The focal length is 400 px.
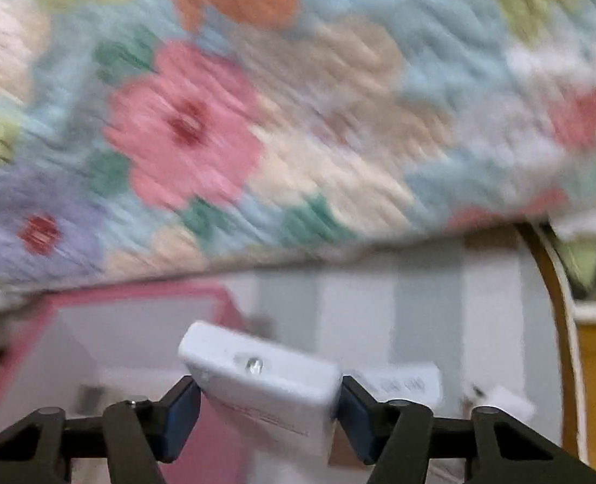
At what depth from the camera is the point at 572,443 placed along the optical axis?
226 millimetres

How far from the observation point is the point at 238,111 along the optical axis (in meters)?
0.303

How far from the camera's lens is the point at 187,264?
362mm

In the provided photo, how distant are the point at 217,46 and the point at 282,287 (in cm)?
22.5

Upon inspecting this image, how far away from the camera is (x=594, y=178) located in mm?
228

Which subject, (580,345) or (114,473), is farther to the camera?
(580,345)

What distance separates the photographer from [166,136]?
336 mm

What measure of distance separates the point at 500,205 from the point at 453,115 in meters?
0.076

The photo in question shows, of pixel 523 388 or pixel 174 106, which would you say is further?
pixel 174 106

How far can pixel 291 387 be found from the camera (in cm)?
10.8

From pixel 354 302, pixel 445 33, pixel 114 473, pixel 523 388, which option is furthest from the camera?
pixel 354 302

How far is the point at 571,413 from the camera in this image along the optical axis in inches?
9.65

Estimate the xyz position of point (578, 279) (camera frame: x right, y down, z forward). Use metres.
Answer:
(0.256, 0.024, 0.301)

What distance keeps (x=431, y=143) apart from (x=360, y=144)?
0.166 feet

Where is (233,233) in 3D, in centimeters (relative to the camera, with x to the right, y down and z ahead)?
(-5.5, -0.7, 34.0)

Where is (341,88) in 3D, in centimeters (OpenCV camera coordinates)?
(2.8, -9.4, 23.3)

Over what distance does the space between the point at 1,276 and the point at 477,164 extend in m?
0.449

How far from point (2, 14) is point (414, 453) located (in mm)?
457

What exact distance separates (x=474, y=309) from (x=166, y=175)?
0.972 feet

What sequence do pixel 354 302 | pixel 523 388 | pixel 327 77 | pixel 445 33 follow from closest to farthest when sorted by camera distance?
pixel 445 33
pixel 327 77
pixel 523 388
pixel 354 302

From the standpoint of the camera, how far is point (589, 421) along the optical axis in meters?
0.238

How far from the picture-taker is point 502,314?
0.316 meters

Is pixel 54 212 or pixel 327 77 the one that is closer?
pixel 327 77
